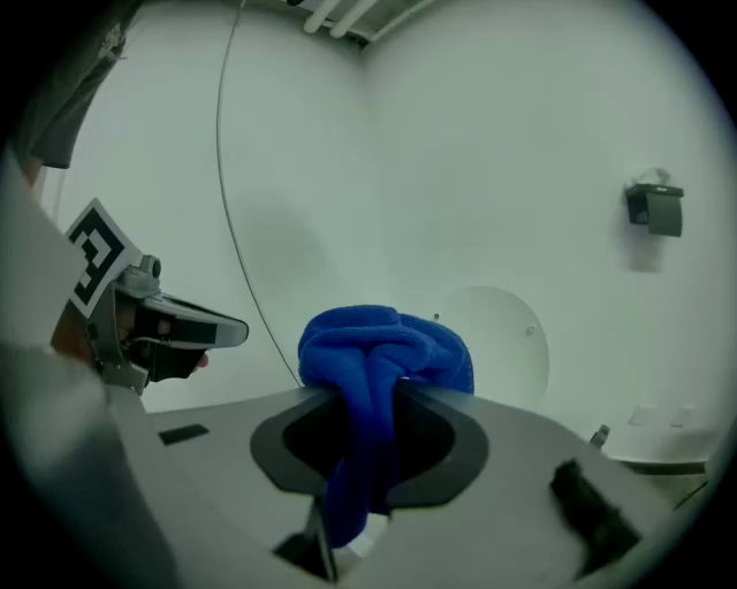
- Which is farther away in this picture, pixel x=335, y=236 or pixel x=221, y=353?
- pixel x=335, y=236
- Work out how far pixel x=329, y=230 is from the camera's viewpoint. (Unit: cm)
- 70.7cm
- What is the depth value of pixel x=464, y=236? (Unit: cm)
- 62.5cm
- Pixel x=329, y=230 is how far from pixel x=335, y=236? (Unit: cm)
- 3.7cm
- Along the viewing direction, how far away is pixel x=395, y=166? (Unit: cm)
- 77.2cm
